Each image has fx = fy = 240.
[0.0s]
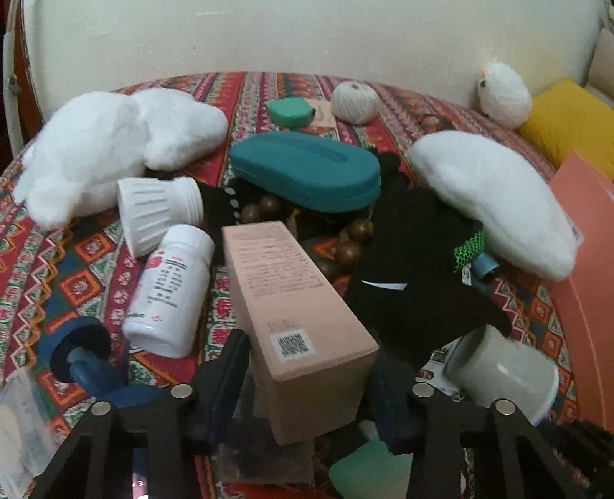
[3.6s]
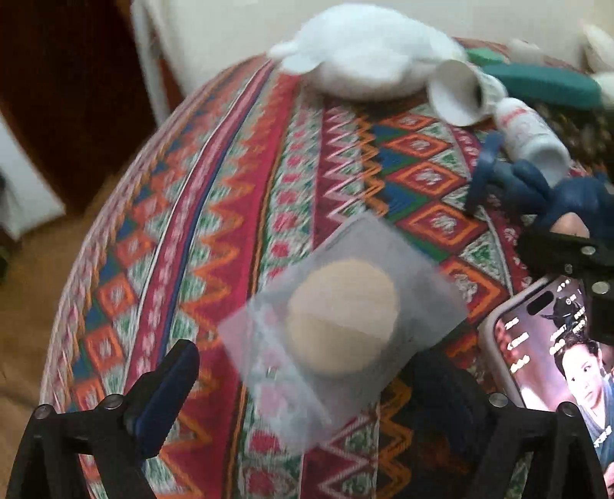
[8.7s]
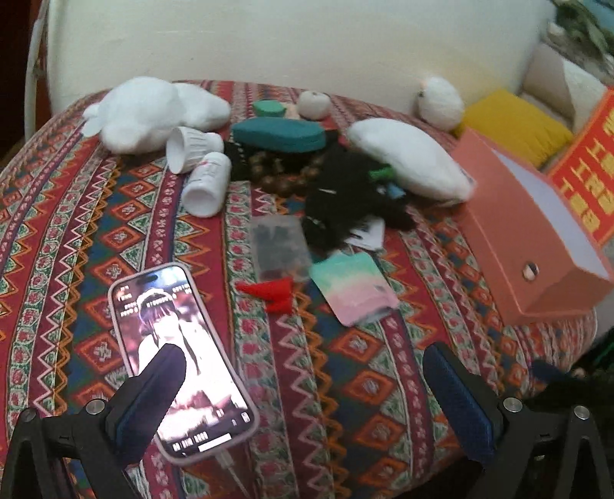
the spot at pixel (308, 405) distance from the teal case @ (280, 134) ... 0.253 m
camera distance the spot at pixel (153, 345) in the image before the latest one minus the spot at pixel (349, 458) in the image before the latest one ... 0.048 m
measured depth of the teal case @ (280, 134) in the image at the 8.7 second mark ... 0.236 m
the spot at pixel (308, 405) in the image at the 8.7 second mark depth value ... 0.142 m
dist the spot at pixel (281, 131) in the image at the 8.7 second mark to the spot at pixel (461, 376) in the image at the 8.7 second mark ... 0.264 m
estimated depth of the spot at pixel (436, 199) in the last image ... 0.277 m
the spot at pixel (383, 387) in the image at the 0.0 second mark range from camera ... 0.072 m
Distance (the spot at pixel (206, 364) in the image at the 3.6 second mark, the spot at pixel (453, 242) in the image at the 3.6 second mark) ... 0.148 m
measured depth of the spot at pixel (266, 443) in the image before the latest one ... 0.083 m
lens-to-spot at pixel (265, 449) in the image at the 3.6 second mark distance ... 0.081 m
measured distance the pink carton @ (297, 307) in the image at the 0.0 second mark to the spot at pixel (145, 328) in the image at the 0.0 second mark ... 0.091 m
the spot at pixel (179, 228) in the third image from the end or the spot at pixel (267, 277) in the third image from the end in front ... the spot at pixel (267, 277) in the third image from the end
